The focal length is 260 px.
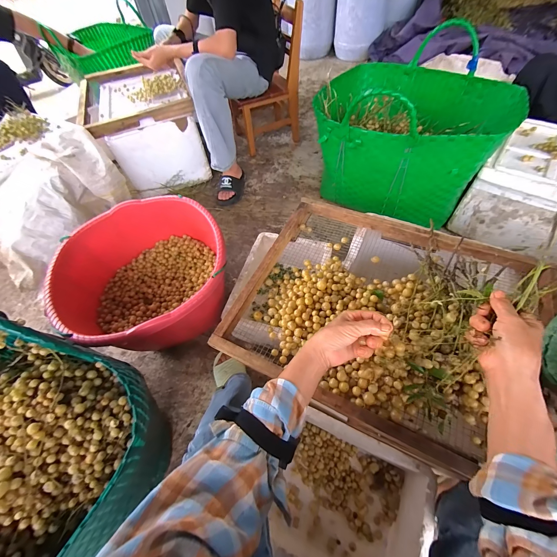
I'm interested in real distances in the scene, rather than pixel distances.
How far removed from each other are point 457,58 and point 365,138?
0.962 meters

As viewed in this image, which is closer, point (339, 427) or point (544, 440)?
point (544, 440)

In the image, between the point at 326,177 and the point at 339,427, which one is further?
the point at 326,177

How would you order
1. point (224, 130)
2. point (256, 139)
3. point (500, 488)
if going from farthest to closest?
1. point (256, 139)
2. point (224, 130)
3. point (500, 488)

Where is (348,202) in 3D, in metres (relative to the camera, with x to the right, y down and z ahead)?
(0.273, -0.295, 1.001)

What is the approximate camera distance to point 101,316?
0.767 m

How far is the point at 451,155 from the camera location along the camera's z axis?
725 mm

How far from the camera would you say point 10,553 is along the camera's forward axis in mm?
406

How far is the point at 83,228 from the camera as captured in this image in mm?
781

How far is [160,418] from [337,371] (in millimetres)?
526

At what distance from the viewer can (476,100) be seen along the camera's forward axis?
36.27 inches

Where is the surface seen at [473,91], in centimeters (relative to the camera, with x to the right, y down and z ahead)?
(69.4, -66.6, 92.0)

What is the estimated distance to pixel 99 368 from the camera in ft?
1.934

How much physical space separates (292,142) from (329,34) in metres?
1.173

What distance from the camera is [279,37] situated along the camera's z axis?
1.096m

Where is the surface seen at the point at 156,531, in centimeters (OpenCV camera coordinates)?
(-9.7, 20.1, 20.5)

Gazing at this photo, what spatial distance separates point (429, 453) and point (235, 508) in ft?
0.958

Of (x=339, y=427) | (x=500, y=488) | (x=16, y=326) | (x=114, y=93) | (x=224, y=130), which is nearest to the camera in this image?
(x=500, y=488)

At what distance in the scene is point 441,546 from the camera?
0.323m

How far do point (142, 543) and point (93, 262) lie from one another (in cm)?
80.2

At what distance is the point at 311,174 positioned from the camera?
1.290 metres

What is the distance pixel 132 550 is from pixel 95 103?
1.443 meters
